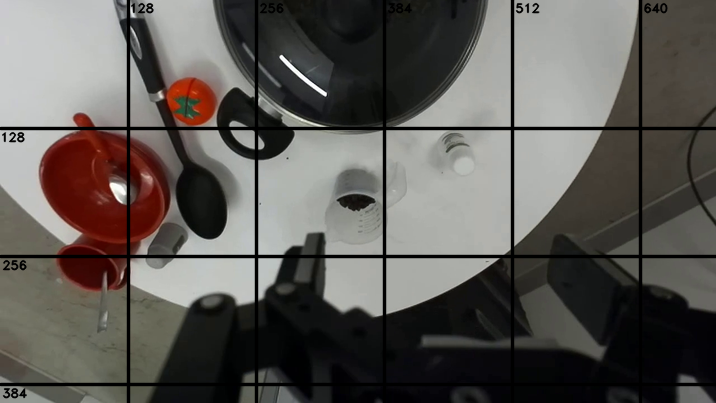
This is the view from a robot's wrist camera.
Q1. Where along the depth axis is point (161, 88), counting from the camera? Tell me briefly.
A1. Point (161, 88) is at a depth of 51.7 cm.

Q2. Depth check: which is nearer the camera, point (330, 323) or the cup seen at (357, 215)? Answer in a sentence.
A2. Looking at point (330, 323) and the cup seen at (357, 215), what sits nearer the lens is point (330, 323).

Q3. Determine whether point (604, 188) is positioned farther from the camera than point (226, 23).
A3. yes

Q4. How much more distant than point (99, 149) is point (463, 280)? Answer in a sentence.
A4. The depth gap between point (99, 149) and the farther point (463, 280) is 17.7 cm.

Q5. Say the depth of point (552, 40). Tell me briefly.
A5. Point (552, 40) is at a depth of 49.1 cm.

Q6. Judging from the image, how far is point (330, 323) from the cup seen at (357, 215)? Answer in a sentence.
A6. From point (330, 323) to the cup seen at (357, 215) it is 50.7 cm.

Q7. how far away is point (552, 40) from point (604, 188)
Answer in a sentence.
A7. The vector from point (604, 188) to point (552, 40) has a length of 122.1 cm.

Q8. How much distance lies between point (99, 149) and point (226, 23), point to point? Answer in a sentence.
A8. The real-world distance between point (99, 149) and point (226, 23) is approximately 25.3 cm.

